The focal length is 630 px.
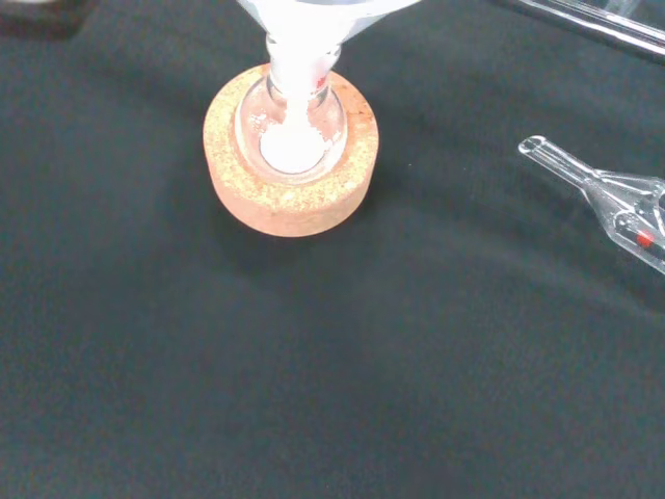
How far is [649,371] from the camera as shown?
0.290m

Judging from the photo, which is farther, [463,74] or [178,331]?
[463,74]

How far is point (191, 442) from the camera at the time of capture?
26.2cm

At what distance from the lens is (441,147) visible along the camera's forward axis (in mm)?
325

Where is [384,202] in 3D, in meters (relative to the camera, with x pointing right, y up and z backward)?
(0.024, 0.024, -0.311)

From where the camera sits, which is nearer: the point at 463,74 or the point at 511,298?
the point at 511,298

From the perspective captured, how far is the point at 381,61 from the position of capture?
0.342m

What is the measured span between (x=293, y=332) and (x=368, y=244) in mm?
55

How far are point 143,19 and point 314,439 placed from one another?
0.765ft

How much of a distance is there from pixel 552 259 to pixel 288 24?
0.180 m

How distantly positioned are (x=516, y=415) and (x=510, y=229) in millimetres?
89

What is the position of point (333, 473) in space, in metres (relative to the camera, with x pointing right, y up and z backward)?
(-0.001, -0.092, -0.263)

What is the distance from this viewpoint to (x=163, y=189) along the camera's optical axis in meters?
0.303

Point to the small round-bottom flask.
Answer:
(292, 129)

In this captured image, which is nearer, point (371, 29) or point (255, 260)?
point (255, 260)

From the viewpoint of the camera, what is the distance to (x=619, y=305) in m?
0.301

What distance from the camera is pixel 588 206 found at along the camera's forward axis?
0.319 meters

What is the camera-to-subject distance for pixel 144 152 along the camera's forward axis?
310 mm
